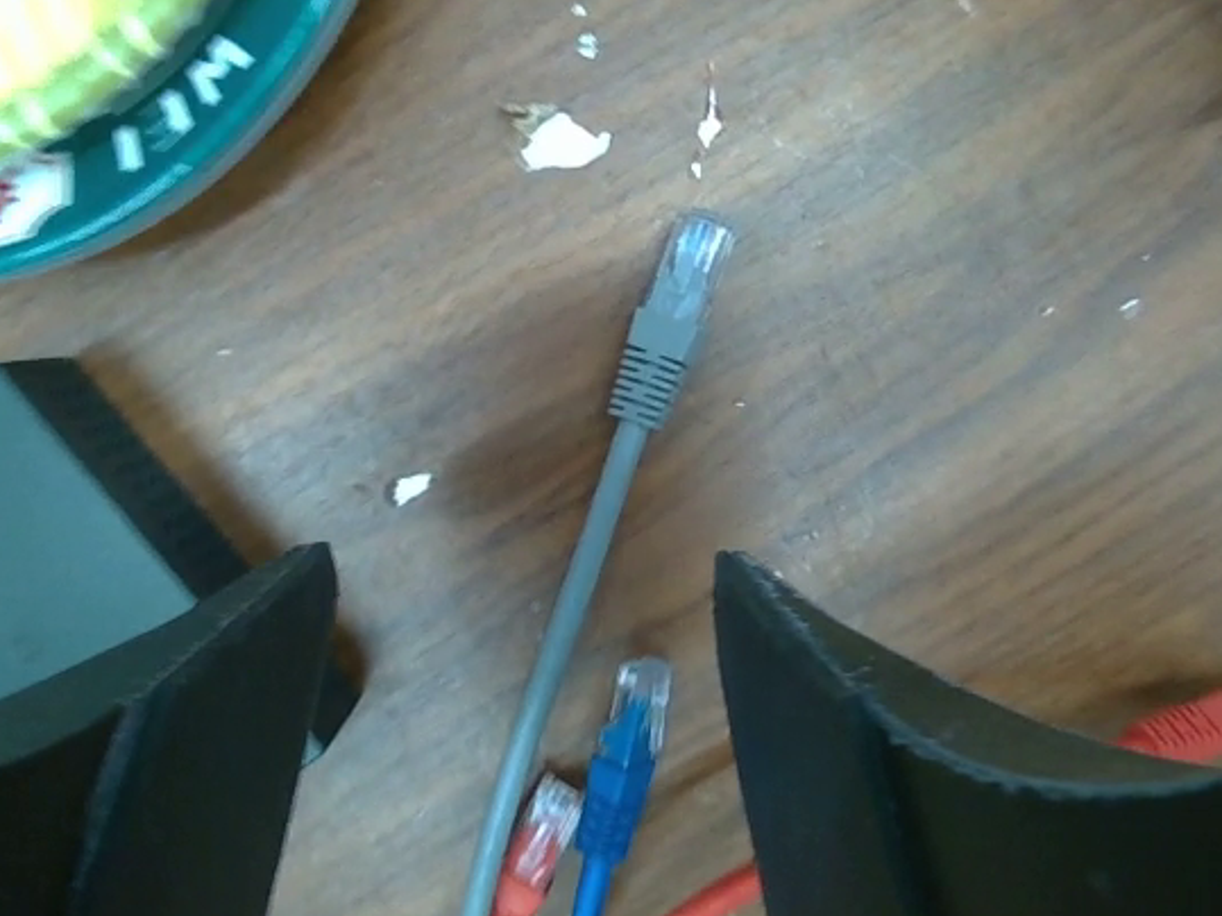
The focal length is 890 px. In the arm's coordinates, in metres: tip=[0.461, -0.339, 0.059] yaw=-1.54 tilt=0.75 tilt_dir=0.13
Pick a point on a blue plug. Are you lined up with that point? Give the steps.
Blue plug: pixel (624, 708)
Spot straight below the gripper: (547, 516)
Error right in the picture ≈ 0.017 m
Error up in the picture ≈ -0.040 m
Picture right, in the arm's axes = (cos(yaw), sin(yaw)) = (cos(-1.54), sin(-1.54)) = (0.031, -1.000)
Picture up, in the arm's axes = (-sin(yaw), cos(yaw)) = (1.000, 0.031)
Move = error right × picture right + error up × picture up = 0.017 × (0.031, -1.000) + (-0.040) × (1.000, 0.031) = (-0.039, -0.018) m
Target = tip + move = (0.461, -0.339) + (-0.039, -0.018) = (0.422, -0.357) m
Length of the move = √((-0.039)² + (-0.018)²) = 0.043 m
Lined up (within 0.02 m)? 0.043 ≥ 0.02, so no
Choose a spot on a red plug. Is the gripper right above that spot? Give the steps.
Red plug: pixel (545, 824)
Spot straight below the gripper: (547, 516)
Error right in the picture ≈ 0.000 m
Error up in the picture ≈ -0.070 m
Picture right, in the arm's axes = (cos(yaw), sin(yaw)) = (cos(-1.54), sin(-1.54)) = (0.031, -1.000)
Picture up, in the arm's axes = (-sin(yaw), cos(yaw)) = (1.000, 0.031)
Move = error right × picture right + error up × picture up = 0.000 × (0.031, -1.000) + (-0.070) × (1.000, 0.031) = (-0.070, -0.002) m
Target = tip + move = (0.461, -0.339) + (-0.070, -0.002) = (0.391, -0.341) m
Length of the move = √((-0.070)² + (-0.002)²) = 0.070 m
Lined up (within 0.02 m)? 0.070 ≥ 0.02, so no
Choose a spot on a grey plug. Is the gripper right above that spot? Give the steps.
Grey plug: pixel (690, 261)
Spot straight below the gripper: (547, 516)
Error right in the picture ≈ 0.029 m
Error up in the picture ≈ 0.053 m
Picture right, in the arm's axes = (cos(yaw), sin(yaw)) = (cos(-1.54), sin(-1.54)) = (0.031, -1.000)
Picture up, in the arm's axes = (-sin(yaw), cos(yaw)) = (1.000, 0.031)
Move = error right × picture right + error up × picture up = 0.029 × (0.031, -1.000) + 0.053 × (1.000, 0.031) = (0.054, -0.027) m
Target = tip + move = (0.461, -0.339) + (0.054, -0.027) = (0.515, -0.366) m
Length of the move = √(0.054² + (-0.027)²) = 0.060 m
Lined up (within 0.02 m)? 0.060 ≥ 0.02, so no
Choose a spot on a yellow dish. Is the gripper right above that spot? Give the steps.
Yellow dish: pixel (12, 7)
Spot straight below the gripper: (547, 516)
Error right in the picture ≈ -0.094 m
Error up in the picture ≈ 0.097 m
Picture right, in the arm's axes = (cos(yaw), sin(yaw)) = (cos(-1.54), sin(-1.54)) = (0.031, -1.000)
Picture up, in the arm's axes = (-sin(yaw), cos(yaw)) = (1.000, 0.031)
Move = error right × picture right + error up × picture up = -0.094 × (0.031, -1.000) + 0.097 × (1.000, 0.031) = (0.094, 0.097) m
Target = tip + move = (0.461, -0.339) + (0.094, 0.097) = (0.555, -0.242) m
Length of the move = √(0.094² + 0.097²) = 0.135 m
Lined up (within 0.02 m)? 0.135 ≥ 0.02, so no
